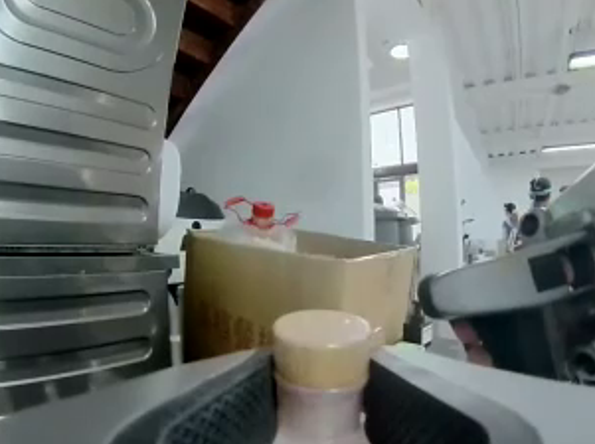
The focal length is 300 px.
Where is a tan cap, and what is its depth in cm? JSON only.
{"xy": [319, 348], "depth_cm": 9.6}
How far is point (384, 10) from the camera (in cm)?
174.2
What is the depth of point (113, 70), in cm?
46.6
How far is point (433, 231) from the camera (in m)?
1.842
